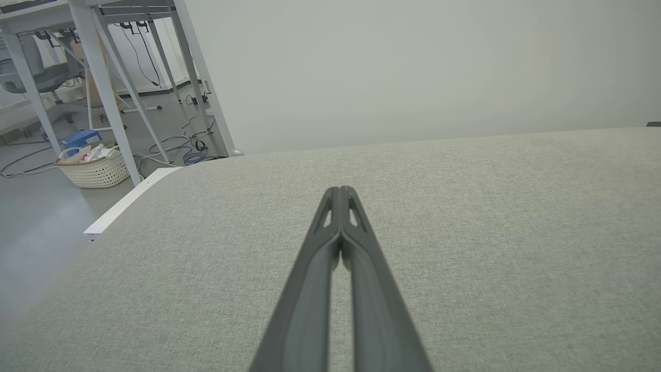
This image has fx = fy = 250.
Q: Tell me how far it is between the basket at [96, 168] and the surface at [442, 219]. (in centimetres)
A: approximately 149 cm
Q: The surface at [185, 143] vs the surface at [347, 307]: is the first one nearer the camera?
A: no
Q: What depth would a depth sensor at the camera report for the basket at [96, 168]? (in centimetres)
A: approximately 114 cm
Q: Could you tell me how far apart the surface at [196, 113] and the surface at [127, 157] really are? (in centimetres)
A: approximately 117 cm
